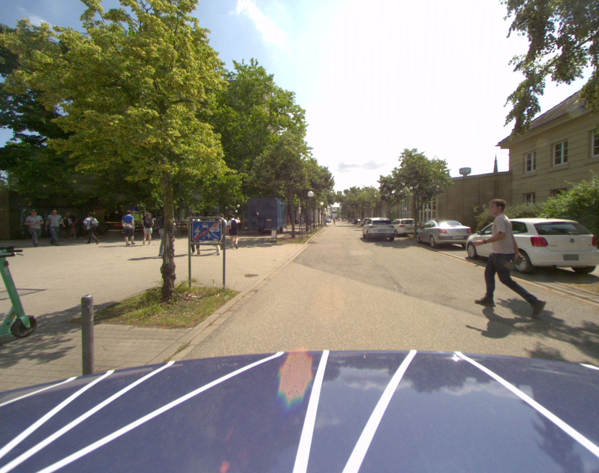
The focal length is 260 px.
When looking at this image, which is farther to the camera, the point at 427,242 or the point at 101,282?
the point at 427,242

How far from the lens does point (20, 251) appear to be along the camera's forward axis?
43.0ft

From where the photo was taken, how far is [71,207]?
2252cm

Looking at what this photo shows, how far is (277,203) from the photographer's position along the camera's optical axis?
21.1 m

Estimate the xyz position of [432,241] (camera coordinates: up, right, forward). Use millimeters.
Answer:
(-240, 6633, 12143)

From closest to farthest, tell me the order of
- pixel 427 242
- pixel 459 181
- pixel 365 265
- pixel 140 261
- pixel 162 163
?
pixel 162 163 < pixel 365 265 < pixel 140 261 < pixel 427 242 < pixel 459 181

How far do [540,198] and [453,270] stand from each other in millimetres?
15706

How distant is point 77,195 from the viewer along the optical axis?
1954 cm

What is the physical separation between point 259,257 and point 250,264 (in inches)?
62.3

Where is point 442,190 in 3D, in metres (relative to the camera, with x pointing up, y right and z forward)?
(3.44, 10.71, 17.94)

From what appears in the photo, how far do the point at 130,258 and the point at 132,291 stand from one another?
5517 millimetres

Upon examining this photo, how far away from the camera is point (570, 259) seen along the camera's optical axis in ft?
17.8

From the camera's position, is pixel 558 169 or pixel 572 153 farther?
pixel 558 169

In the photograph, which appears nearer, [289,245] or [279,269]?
[279,269]

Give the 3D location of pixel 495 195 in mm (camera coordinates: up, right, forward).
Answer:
(3402, 16319, 19565)

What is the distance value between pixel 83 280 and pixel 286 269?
5.50 metres

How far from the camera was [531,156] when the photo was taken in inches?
744

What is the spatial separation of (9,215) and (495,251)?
2642 cm

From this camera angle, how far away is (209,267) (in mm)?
9333

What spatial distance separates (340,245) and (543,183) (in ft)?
49.6

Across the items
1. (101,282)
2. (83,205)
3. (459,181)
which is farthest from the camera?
(83,205)

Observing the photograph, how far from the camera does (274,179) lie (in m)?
16.4

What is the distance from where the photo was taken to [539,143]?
53.7ft
